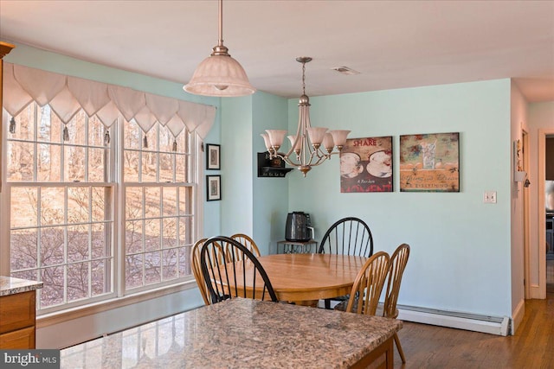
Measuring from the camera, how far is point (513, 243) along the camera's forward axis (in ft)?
14.8

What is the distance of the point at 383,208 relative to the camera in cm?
498

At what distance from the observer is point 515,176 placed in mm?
4570

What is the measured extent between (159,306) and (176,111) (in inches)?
69.0

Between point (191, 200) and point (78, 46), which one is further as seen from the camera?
point (191, 200)

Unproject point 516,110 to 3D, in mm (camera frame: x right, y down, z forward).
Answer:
(2277, -708, 4688)

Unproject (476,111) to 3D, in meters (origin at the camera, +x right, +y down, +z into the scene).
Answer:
(1.82, -0.66, 4.50)

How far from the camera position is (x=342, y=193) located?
17.1 ft

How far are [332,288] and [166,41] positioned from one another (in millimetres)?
1909

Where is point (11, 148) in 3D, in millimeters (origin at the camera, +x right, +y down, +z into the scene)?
(-1804, -247, 3350)

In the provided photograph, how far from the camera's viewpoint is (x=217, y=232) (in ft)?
16.4

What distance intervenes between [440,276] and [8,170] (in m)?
3.75

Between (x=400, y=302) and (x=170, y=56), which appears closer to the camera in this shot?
(x=170, y=56)

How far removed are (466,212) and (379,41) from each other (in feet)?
6.81

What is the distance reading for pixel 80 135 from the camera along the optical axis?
3.80 meters

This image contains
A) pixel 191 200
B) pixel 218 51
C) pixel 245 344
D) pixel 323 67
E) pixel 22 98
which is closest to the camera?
pixel 245 344

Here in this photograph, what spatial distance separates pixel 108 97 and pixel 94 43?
0.64m

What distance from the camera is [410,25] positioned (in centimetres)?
290

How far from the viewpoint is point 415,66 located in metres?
3.91

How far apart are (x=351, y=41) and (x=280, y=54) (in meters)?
0.55

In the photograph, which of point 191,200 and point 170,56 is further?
point 191,200

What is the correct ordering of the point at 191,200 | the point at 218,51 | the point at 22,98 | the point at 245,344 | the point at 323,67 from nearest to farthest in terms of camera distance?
the point at 245,344 → the point at 218,51 → the point at 22,98 → the point at 323,67 → the point at 191,200

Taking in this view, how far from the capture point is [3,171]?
10.7ft
